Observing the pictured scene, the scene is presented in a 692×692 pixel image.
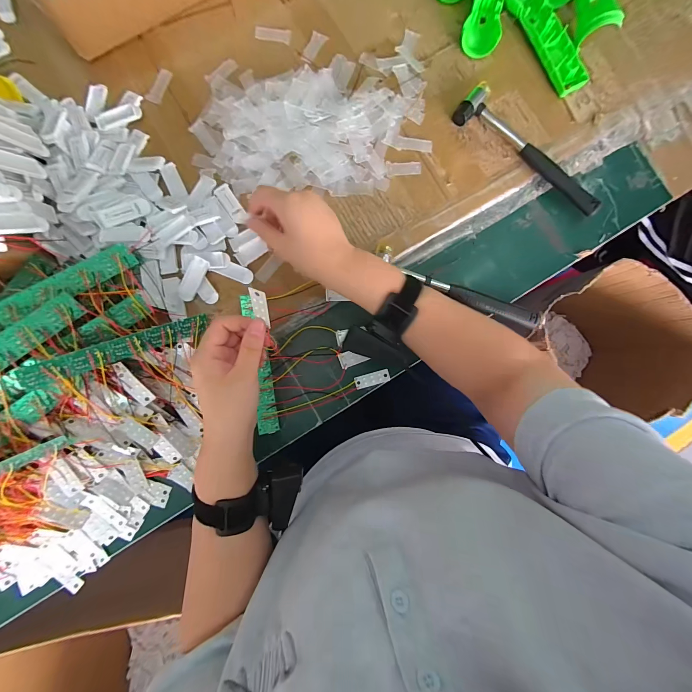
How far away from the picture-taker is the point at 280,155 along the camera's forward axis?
0.404 metres

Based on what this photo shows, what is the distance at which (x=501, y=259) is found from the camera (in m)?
0.428

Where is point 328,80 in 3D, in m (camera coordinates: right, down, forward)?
(-0.024, -0.365, 0.416)

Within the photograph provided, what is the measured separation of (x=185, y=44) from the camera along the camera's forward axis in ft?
1.398

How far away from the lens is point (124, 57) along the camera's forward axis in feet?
1.394

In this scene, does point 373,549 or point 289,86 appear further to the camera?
point 289,86

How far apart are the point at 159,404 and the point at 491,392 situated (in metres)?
0.389

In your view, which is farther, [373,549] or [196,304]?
[196,304]

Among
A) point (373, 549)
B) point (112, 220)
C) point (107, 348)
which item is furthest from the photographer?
point (112, 220)

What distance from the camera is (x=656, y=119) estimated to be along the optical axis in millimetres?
445

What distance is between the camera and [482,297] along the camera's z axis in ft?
1.330

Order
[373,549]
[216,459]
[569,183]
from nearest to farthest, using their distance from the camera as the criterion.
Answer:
[373,549] < [216,459] < [569,183]

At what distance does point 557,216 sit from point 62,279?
2.053 feet

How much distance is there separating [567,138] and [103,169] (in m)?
0.632

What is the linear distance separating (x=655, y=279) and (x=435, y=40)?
0.707m

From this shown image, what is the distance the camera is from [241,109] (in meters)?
0.394

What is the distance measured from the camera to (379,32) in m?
0.445

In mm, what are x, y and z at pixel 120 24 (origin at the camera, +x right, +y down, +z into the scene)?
(-304, -434, 407)

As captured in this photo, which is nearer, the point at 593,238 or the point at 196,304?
the point at 196,304

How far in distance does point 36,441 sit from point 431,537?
1.283 feet

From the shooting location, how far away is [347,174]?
1.341ft

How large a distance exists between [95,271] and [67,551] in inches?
13.10

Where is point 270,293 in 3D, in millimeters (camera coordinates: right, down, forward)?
(-103, -71, 411)
